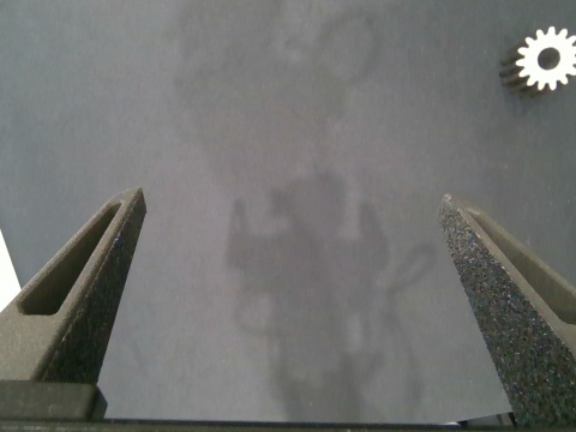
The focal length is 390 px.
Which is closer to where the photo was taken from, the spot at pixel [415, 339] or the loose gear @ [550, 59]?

the loose gear @ [550, 59]

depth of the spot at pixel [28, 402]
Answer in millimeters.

about 58 millimeters

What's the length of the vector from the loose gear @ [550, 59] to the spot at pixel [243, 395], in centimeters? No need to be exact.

about 36 centimeters

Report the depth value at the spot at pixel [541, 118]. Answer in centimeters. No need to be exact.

about 31 centimeters

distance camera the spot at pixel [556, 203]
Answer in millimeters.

about 321 millimeters

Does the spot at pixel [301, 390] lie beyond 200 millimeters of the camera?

yes

